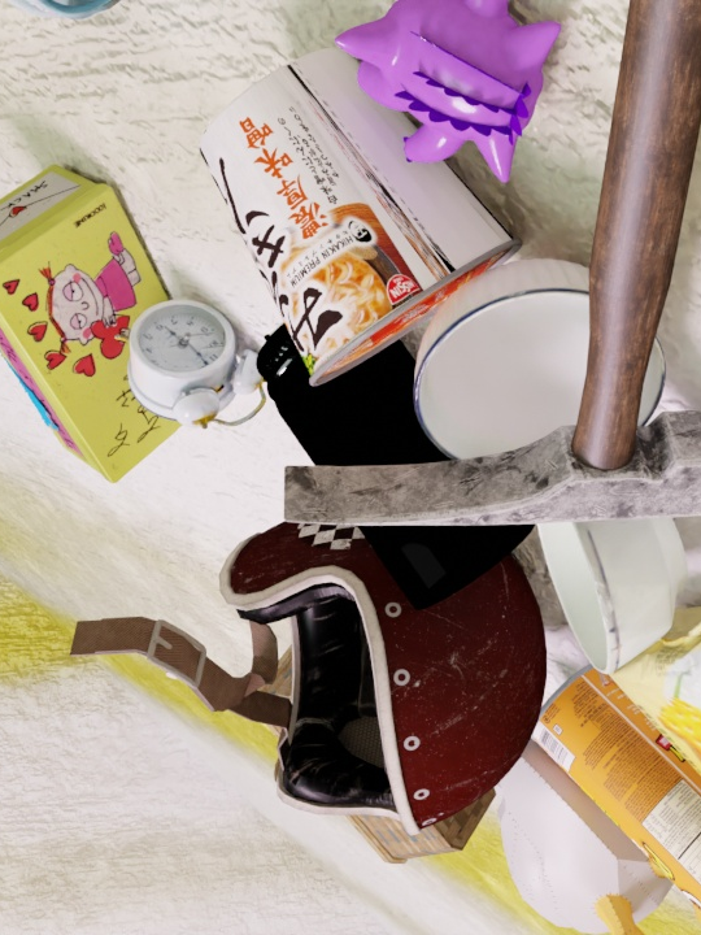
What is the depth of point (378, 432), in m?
0.670
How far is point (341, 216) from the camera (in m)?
0.513
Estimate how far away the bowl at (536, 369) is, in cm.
57.3
